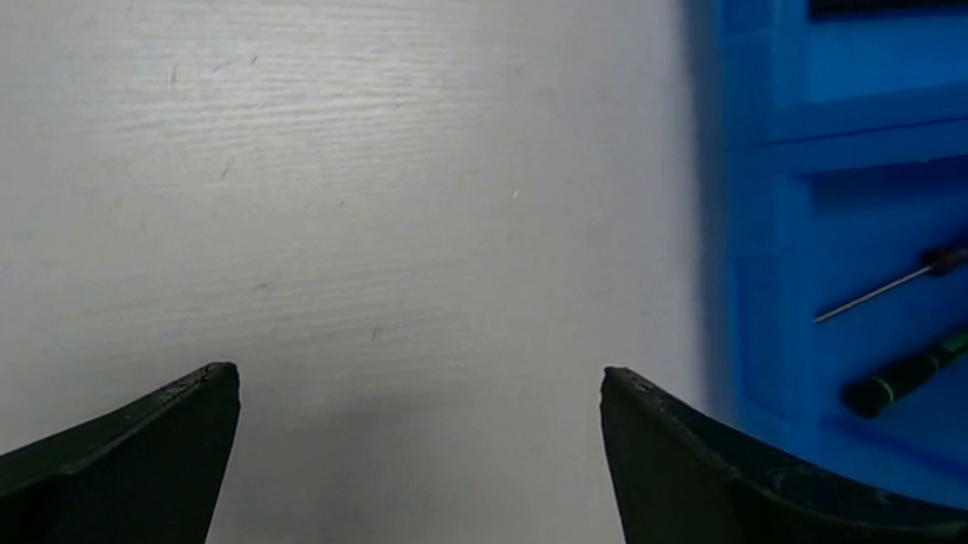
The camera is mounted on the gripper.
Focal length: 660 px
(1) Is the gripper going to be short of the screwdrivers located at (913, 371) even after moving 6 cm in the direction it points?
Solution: yes
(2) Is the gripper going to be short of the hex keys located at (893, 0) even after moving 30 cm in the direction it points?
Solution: no
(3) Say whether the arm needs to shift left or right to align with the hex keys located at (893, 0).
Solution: right
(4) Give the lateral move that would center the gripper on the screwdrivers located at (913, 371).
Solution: 24.1 cm to the right
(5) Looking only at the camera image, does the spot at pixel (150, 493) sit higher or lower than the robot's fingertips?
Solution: lower
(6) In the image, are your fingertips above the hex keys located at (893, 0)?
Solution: no
